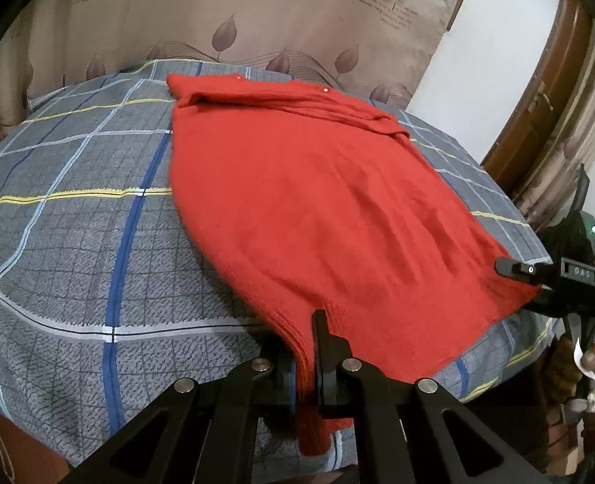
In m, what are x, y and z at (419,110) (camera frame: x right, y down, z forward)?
(0.364, -0.400, 0.603)

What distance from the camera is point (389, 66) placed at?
1.586 feet

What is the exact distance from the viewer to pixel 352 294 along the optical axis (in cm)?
14.6

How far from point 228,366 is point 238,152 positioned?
18.3cm

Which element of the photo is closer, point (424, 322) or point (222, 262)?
point (222, 262)

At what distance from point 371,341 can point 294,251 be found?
0.238 feet

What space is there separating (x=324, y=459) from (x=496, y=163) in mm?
1225

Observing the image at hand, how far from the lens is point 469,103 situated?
57.3 cm

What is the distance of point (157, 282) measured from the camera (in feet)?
0.384

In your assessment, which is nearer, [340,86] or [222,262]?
[222,262]

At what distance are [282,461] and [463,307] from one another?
176 millimetres

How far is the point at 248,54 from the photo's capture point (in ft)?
1.429

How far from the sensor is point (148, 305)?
10.7cm

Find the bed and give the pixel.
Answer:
(74, 236)

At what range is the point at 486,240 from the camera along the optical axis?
23.7cm

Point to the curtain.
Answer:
(262,22)

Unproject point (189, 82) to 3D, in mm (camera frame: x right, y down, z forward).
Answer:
(-164, -242, 289)

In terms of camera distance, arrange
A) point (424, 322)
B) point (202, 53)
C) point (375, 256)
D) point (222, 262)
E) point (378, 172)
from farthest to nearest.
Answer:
point (202, 53) > point (378, 172) > point (375, 256) > point (424, 322) > point (222, 262)

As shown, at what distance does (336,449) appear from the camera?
84mm
